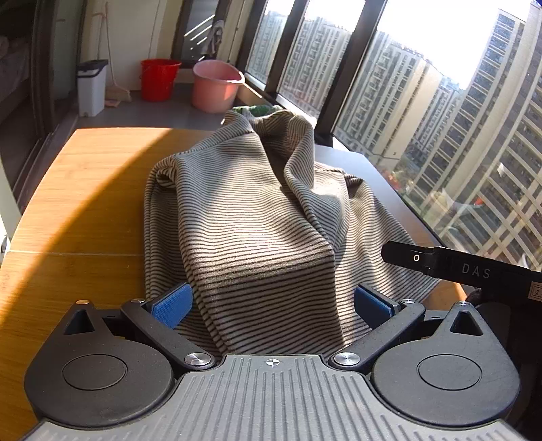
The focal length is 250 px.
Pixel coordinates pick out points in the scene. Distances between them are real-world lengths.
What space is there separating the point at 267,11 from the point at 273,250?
2.393 meters

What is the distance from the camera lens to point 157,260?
208 mm

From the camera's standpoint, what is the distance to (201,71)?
5.760 ft

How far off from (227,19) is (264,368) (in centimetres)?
250.5

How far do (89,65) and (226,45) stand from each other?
1254 millimetres

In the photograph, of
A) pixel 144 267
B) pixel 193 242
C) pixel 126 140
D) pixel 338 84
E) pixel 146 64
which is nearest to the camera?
pixel 193 242

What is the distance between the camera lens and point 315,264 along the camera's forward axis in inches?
6.81

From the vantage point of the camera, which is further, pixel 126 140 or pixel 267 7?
pixel 267 7

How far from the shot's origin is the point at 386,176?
116.2 centimetres

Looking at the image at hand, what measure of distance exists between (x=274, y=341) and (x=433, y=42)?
4.209 ft

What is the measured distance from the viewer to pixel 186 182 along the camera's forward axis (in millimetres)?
219

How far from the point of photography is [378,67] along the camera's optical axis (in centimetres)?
103.0

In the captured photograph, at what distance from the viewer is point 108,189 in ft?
0.845

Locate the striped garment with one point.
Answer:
(257,217)

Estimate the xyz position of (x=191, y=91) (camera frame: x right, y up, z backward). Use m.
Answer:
(-0.712, 1.170, -1.955)

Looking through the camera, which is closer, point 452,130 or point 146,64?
point 452,130

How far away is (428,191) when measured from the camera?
3.186 ft

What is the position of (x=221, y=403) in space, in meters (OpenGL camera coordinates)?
(-0.012, -0.044, -0.049)

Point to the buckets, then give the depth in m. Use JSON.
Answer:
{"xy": [213, 85], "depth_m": 1.623}
